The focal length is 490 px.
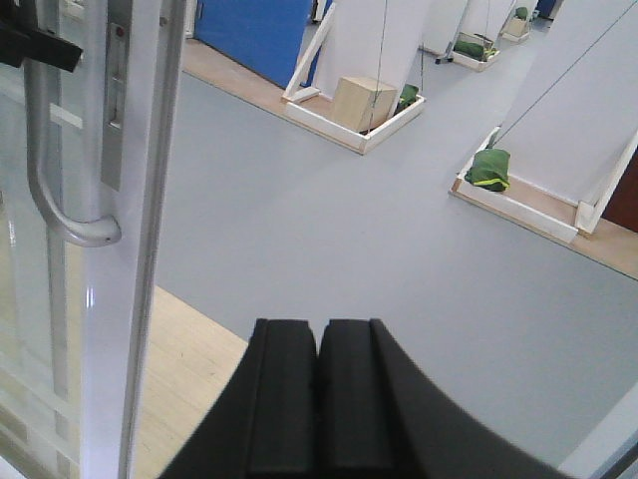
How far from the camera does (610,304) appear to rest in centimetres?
208.2

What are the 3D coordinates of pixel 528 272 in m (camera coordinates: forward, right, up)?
(2.133, 0.914, -0.217)

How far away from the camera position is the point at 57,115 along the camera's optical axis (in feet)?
1.467

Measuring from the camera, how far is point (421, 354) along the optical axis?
5.205ft

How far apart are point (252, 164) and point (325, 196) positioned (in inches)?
15.02

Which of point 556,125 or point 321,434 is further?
point 556,125

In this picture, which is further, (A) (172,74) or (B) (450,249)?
(B) (450,249)

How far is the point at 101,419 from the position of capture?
752mm

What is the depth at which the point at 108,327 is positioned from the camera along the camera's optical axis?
60.5 centimetres

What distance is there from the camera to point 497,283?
2.004m

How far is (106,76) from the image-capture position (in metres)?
0.414

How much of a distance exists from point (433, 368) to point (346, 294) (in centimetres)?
37.2

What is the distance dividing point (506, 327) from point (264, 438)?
1.880 meters

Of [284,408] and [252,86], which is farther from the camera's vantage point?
[252,86]

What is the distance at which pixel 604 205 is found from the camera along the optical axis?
2551mm

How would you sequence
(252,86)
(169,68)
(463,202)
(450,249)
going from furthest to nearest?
(252,86) → (463,202) → (450,249) → (169,68)

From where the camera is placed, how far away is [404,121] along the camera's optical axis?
324.9 cm

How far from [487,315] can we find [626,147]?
1484mm

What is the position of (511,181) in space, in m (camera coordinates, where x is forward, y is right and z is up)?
(2.889, 1.140, 0.243)

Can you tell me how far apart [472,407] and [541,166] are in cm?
183.9

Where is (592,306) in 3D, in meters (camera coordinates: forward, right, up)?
(2.037, 1.134, -0.347)

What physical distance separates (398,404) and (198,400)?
123.0 centimetres

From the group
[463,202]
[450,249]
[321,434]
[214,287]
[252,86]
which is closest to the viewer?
[321,434]
